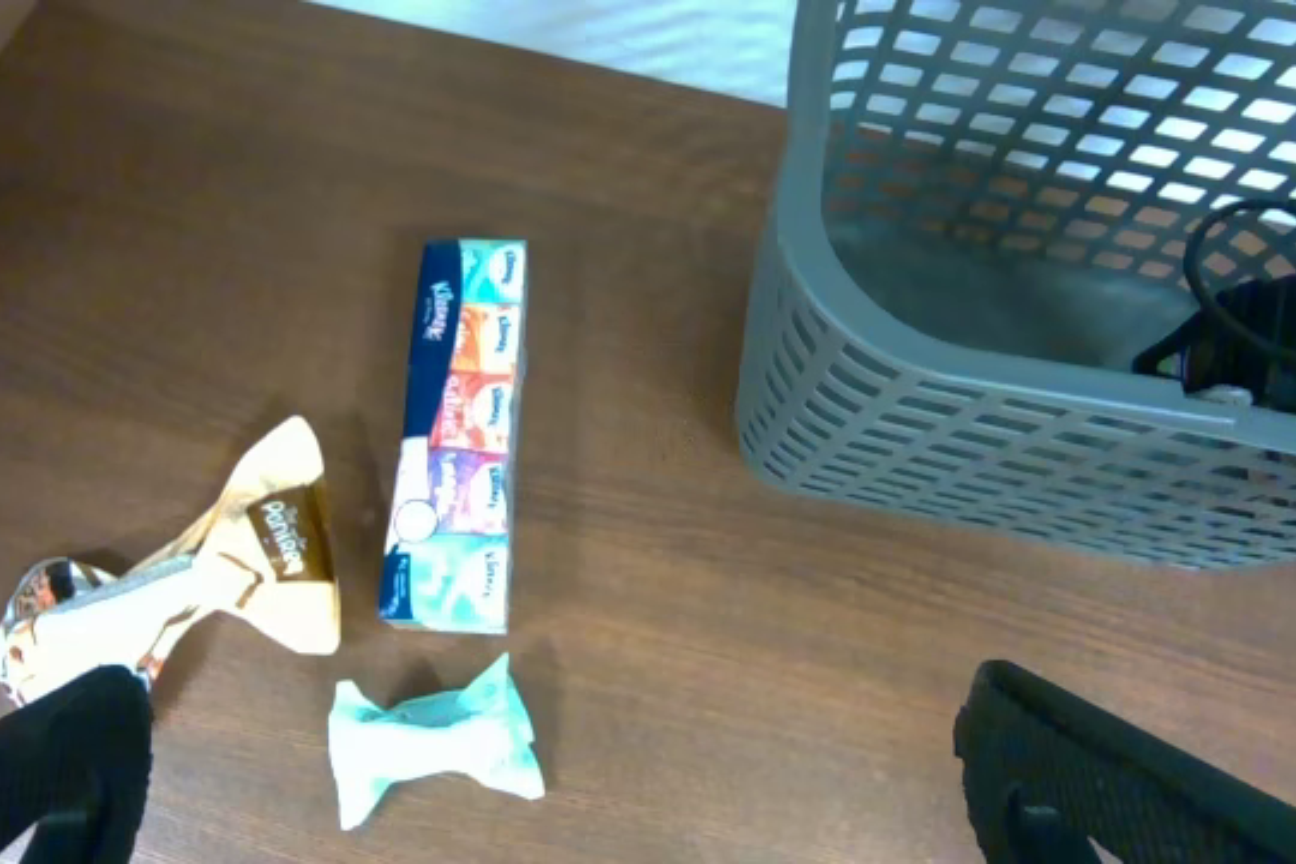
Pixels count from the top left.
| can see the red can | no |
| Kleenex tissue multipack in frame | yes |
